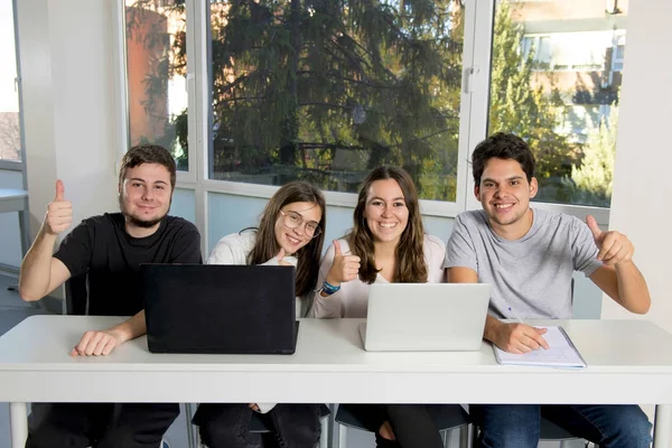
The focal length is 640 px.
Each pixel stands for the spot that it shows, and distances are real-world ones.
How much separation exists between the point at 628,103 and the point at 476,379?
1467 mm

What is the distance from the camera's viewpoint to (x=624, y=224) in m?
2.51

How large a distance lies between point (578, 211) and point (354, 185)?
1.26m

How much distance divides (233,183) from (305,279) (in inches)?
83.4

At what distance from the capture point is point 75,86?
4.35m

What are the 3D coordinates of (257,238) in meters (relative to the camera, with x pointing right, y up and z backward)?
(-0.26, -0.05, -2.16)

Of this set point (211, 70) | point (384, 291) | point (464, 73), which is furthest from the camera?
point (211, 70)

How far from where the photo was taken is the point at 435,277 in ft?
6.99

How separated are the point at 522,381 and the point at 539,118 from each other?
1822 millimetres

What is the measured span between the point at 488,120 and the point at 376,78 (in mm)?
696

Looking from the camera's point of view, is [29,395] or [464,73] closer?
[29,395]

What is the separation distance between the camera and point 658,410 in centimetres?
156

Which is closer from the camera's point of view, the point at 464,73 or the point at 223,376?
the point at 223,376

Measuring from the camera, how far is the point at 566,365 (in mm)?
1498

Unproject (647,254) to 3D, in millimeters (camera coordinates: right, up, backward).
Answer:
(1208, -119, -2488)

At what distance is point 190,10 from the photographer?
4121 millimetres

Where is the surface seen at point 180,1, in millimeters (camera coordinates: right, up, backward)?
(-1011, 1449, -4188)

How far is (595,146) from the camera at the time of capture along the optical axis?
2.91 meters

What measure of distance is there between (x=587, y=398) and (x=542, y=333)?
23 centimetres

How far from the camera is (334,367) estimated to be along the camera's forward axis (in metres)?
1.49

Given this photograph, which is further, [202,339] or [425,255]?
[425,255]

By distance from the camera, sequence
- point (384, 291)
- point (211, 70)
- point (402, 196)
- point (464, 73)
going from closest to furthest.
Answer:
point (384, 291) < point (402, 196) < point (464, 73) < point (211, 70)

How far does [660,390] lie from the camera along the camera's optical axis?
1.50 m
